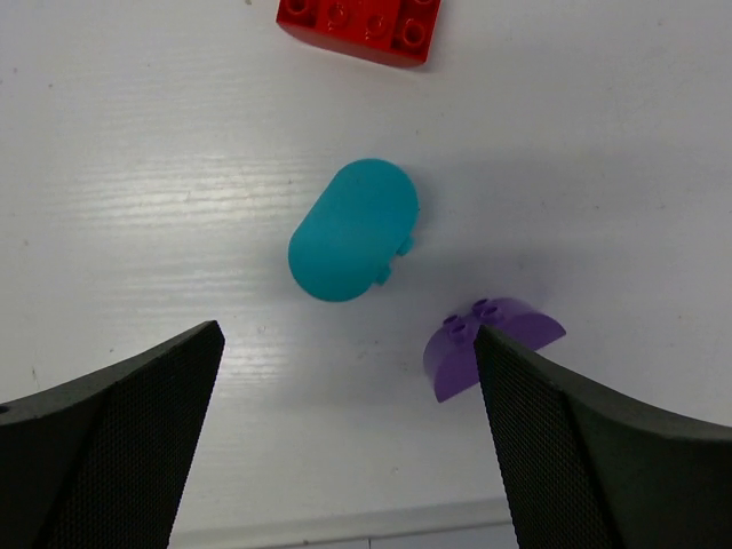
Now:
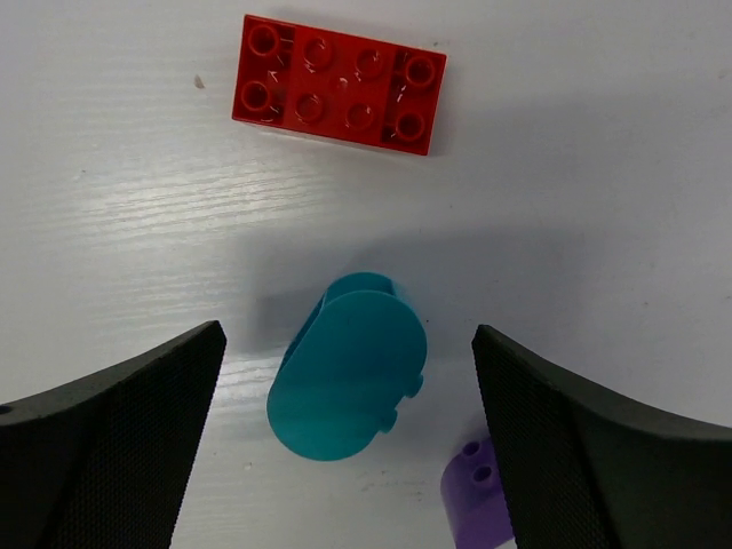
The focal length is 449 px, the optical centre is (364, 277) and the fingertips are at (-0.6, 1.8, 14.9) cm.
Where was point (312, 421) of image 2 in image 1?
[324, 263]
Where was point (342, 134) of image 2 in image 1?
[361, 40]
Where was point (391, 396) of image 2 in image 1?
[387, 249]
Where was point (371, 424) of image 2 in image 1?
[368, 271]
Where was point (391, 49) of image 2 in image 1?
out of view
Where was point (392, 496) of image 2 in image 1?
[382, 365]
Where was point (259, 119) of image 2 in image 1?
[297, 24]
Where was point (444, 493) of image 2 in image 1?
[426, 362]
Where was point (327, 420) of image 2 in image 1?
[336, 263]
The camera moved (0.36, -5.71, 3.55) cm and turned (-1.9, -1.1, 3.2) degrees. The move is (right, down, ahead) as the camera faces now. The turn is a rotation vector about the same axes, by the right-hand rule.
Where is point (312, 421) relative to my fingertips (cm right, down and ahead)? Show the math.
In image 1: (324, 263)
Lens distortion: small
With the camera's turn undone = (324, 263) rotated by (1.9, 1.1, -3.2) degrees = (331, 250)
Shift in y = 250 - 421 = -171 px
Pixels from centre = 250 - 277 = -27 px
Depth = (focal length × move down - pixels from centre × move ahead) / shift = (449 × (-5.71) - (-27) × 3.55) / (-171) = (-2563.79 - (-95.85)) / (-171) = -2467.94 / (-171) = 14.4 cm
Right of the camera = (x - centre x) × depth / focal length = (312 - 364) × 14.4 / 449 = -1.7 cm
Down from the camera = (y - centre y) × depth / focal length = (421 - 277) × 14.4 / 449 = 4.6 cm
Offset = (right, down, depth) - fingertips = (-1.7, 4.6, 14.4) - (-0.6, 1.8, 14.9) = (-1.1, 2.8, -0.5) cm
Is that point where the fingertips would close? maybe
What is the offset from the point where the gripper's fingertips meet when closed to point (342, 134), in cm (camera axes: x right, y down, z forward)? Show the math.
In image 1: (361, 40)
Lens distortion: small
With the camera's turn undone = (361, 40) rotated by (1.9, 1.1, -3.2) degrees = (356, 21)
Shift in y = 21 - 134 = -113 px
Pixels from centre = 21 - 277 = -256 px
Depth = (focal length × move down - pixels from centre × move ahead) / shift = (449 × (-5.71) - (-256) × 3.55) / (-113) = (-2563.79 - (-908.8)) / (-113) = -1654.99 / (-113) = 14.6 cm
Right of the camera = (x - centre x) × depth / focal length = (342 - 364) × 14.6 / 449 = -0.7 cm
Down from the camera = (y - centre y) × depth / focal length = (134 - 277) × 14.6 / 449 = -4.6 cm
Offset = (right, down, depth) - fingertips = (-0.7, -4.6, 14.6) - (-0.6, 1.8, 14.9) = (-0.1, -6.4, -0.3) cm
Is that point where the fingertips would close? no
